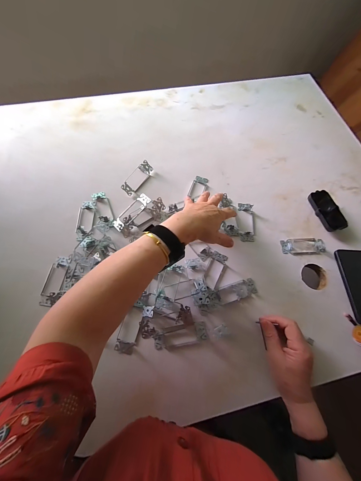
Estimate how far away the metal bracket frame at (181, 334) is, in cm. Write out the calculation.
Edge pixels: (154, 341), (206, 329)
Actual span ~ 10.8 cm
Span in pixels = sqrt((206 - 154)**2 + (341 - 329)**2) = 53 px
Focal length ~ 200 px
Depth = focal length * actual span / span in pixels = 200 * 10.8 / 53 = 40.8 cm
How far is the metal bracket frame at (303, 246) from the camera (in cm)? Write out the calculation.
Edge pixels: (281, 247), (325, 246)
Actual span ~ 10.6 cm
Span in pixels = sqrt((325 - 281)**2 + (247 - 246)**2) = 44 px
Depth = focal length * actual span / span in pixels = 200 * 10.6 / 44 = 48.2 cm
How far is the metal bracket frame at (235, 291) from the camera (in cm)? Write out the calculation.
Edge pixels: (219, 298), (255, 285)
Actual span ~ 8.4 cm
Span in pixels = sqrt((255 - 219)**2 + (298 - 285)**2) = 38 px
Depth = focal length * actual span / span in pixels = 200 * 8.4 / 38 = 44.2 cm
